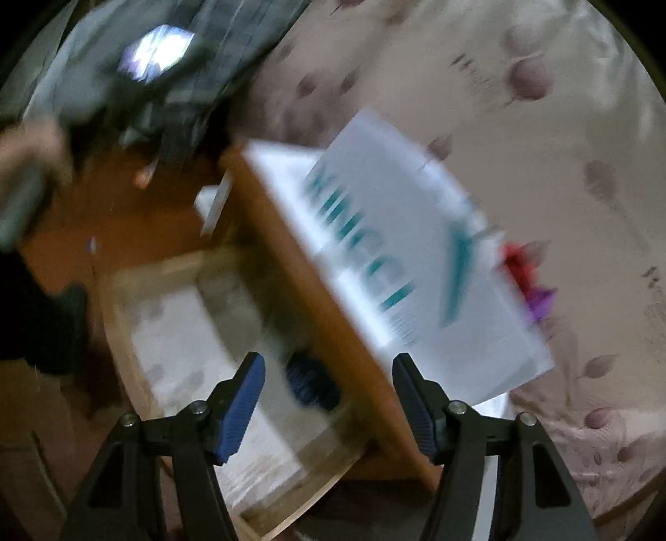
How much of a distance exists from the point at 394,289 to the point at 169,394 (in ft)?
1.011

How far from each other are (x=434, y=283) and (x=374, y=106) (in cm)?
52.1

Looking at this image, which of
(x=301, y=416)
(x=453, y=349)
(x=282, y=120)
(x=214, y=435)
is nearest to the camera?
(x=214, y=435)

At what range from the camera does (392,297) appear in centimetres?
22.1

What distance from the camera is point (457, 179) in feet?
1.481

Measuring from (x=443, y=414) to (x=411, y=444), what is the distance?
158mm

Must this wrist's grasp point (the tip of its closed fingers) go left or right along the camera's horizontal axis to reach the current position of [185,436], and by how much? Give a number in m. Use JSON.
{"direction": "left", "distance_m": 0.044}

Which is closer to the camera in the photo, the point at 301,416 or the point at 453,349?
the point at 453,349

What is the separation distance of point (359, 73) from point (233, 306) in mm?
612

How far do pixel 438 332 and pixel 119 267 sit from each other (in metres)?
0.743

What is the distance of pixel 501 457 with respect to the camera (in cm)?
5.9

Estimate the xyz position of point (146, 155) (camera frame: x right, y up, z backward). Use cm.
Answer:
(-74.8, 54.2, -75.0)

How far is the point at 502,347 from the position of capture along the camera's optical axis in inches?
6.37

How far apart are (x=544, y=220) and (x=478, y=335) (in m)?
0.370

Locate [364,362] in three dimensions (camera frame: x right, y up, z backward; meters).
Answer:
(0.029, -0.062, -0.206)

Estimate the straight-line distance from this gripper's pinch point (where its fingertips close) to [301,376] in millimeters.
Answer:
265

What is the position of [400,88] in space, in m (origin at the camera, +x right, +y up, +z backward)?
(0.163, 0.455, -0.438)

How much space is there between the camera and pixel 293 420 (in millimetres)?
354

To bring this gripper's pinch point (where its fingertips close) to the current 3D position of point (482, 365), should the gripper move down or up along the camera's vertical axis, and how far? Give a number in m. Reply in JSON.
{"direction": "down", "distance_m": 0.027}

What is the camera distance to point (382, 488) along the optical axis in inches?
14.16

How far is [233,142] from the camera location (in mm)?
789

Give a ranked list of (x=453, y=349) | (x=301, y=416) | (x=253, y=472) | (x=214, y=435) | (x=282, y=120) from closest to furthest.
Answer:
(x=214, y=435) < (x=453, y=349) < (x=253, y=472) < (x=301, y=416) < (x=282, y=120)

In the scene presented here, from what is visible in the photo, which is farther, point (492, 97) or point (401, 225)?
point (492, 97)

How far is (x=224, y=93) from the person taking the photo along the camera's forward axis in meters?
0.759

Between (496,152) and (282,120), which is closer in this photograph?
(496,152)

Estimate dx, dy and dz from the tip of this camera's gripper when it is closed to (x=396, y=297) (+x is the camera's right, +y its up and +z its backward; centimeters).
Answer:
(5.8, 2.8, -8.9)

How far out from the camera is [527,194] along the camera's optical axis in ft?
1.154
